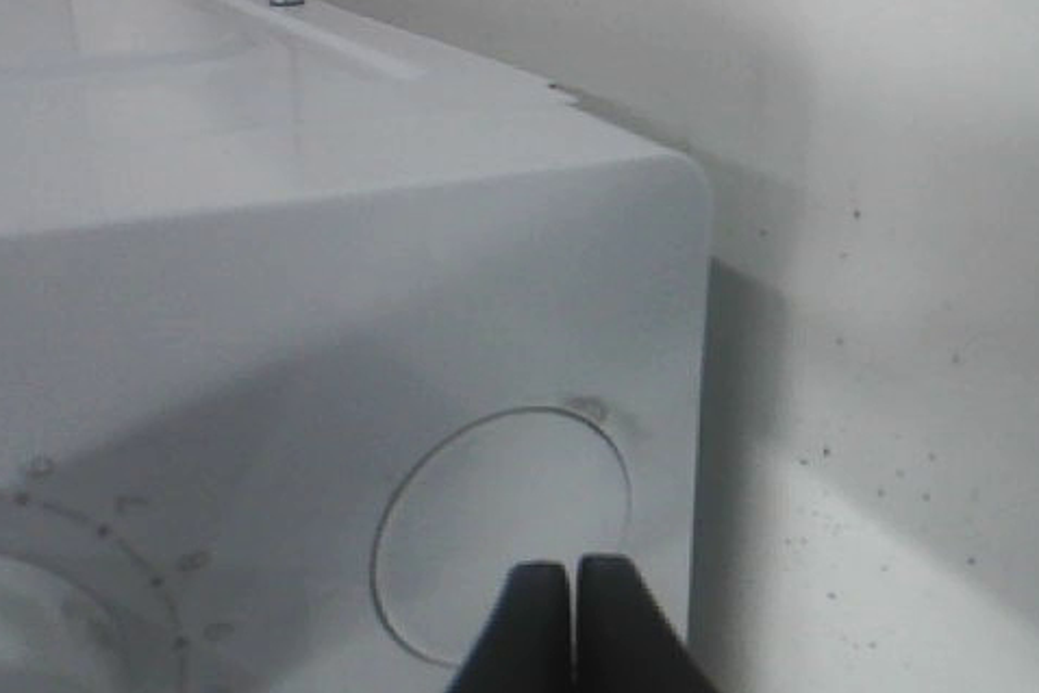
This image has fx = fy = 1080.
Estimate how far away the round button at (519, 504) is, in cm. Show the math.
True size ≈ 3.2 cm
Endpoints: (375, 605), (612, 440)
Size in pixels = √((612 - 375)² + (605 - 440)²) = 289 px
Depth = focal length · true size / size in pixels = 1080 · 3.2 / 289 = 12.0 cm
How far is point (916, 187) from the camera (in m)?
0.123
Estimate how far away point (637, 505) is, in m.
0.132
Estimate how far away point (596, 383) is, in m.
0.122
